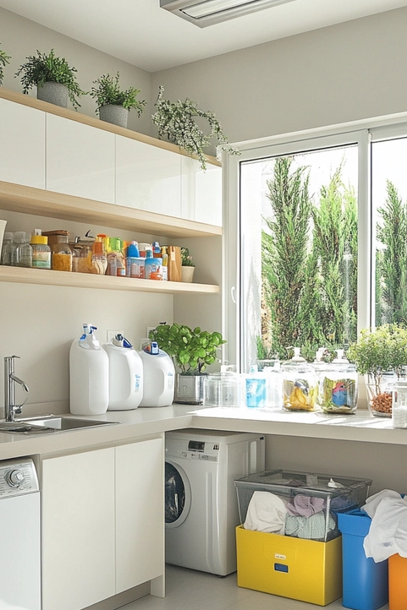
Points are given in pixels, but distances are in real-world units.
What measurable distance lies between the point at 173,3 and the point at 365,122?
46.6 inches

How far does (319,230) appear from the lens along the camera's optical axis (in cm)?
405

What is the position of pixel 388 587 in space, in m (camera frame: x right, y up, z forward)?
(0.85, -1.29, 3.22)

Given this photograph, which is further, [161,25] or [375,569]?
[161,25]

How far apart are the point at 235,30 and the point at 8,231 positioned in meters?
1.65

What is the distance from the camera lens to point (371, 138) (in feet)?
12.8

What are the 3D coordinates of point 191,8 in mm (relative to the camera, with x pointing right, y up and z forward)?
(-55, 1366, 3407)

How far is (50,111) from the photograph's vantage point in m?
3.28

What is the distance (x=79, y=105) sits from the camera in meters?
3.86

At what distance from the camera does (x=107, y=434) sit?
3.01m

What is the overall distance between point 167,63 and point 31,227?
1518 mm

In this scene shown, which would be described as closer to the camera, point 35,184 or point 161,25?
point 35,184

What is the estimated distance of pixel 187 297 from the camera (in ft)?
14.7

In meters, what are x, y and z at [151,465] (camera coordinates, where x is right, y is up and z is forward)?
(-0.24, -0.74, 3.28)

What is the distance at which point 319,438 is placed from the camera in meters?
3.89

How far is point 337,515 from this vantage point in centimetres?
328

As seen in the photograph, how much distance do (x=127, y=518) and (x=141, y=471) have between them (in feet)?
0.72

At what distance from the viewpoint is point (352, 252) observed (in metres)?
3.92

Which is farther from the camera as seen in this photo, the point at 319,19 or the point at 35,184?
the point at 319,19

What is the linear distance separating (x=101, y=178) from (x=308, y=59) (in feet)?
4.49

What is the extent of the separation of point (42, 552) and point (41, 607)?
8.2 inches
